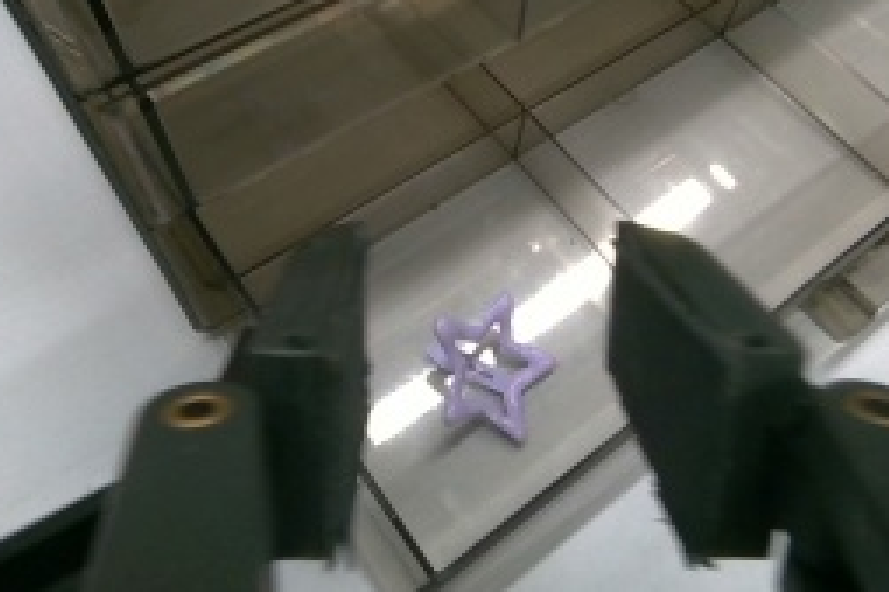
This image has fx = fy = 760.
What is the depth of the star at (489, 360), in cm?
16.4
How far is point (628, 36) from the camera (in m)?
0.178
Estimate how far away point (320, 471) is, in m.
0.076
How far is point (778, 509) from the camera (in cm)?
7.2
